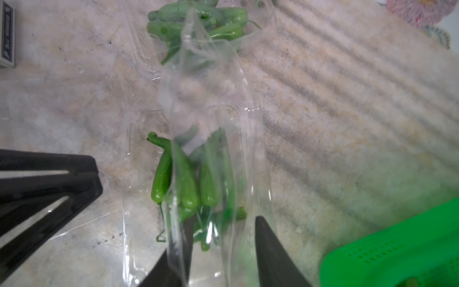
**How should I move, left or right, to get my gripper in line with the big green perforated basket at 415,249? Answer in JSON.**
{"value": "right"}

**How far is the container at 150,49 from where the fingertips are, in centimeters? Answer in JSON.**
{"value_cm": 25.7}

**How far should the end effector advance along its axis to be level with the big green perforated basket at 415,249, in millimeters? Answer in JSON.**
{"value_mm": 40}

